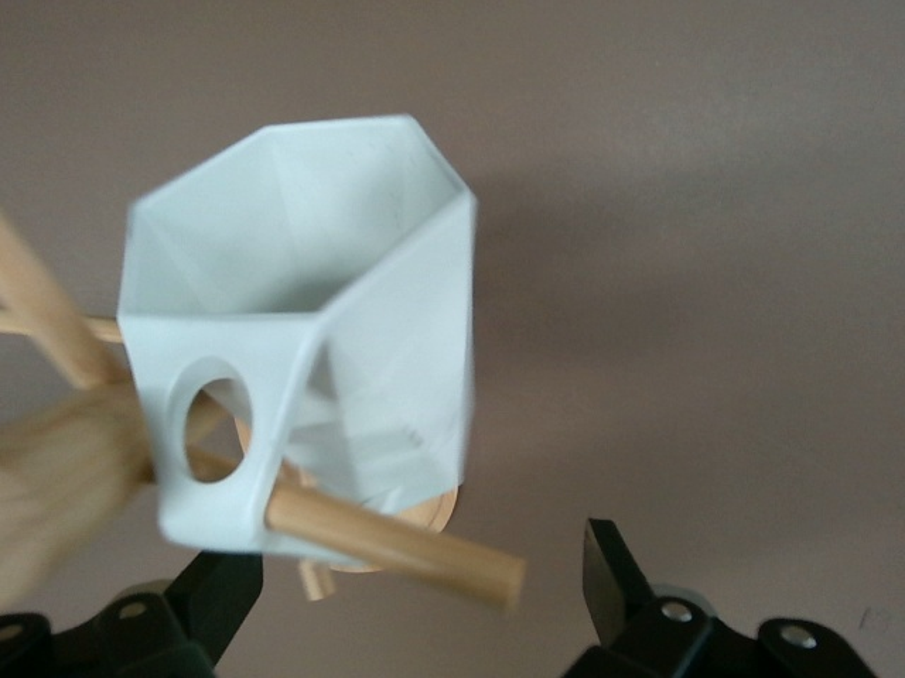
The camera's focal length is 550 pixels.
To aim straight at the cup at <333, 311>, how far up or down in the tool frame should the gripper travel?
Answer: 7 centimeters up.
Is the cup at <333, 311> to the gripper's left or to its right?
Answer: Left.
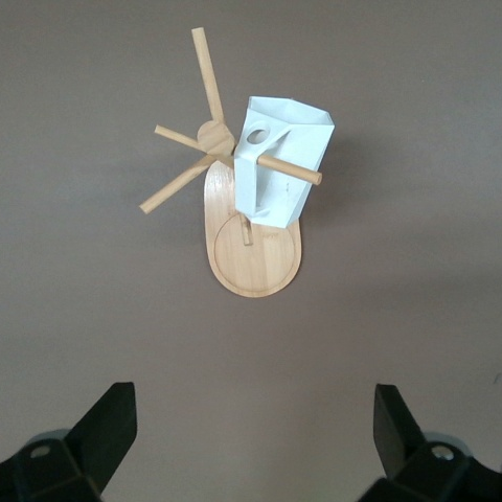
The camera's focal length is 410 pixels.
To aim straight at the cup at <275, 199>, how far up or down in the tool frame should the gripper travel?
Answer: 9 centimeters up.
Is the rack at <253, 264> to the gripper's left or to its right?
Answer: Left.
